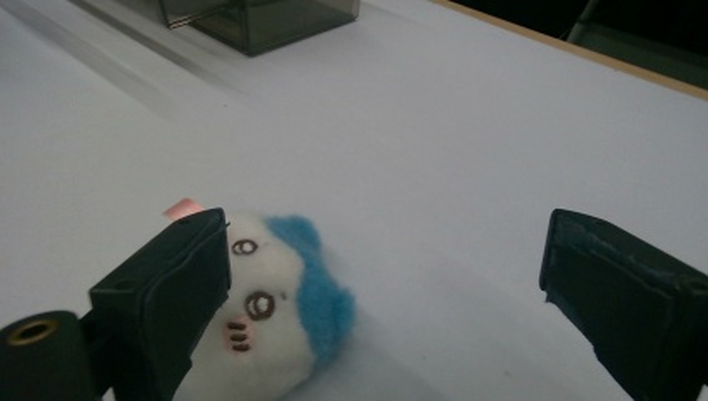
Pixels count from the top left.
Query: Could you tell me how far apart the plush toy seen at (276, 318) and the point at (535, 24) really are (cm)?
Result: About 173.7 centimetres.
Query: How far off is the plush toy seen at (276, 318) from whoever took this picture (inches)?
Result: About 4.3 inches.
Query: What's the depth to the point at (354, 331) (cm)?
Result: About 13.1 centimetres.
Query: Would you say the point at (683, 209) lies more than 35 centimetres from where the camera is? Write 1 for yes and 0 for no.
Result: 0
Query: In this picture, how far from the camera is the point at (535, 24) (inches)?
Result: About 58.0 inches.
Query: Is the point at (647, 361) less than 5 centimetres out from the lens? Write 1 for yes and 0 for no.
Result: 0
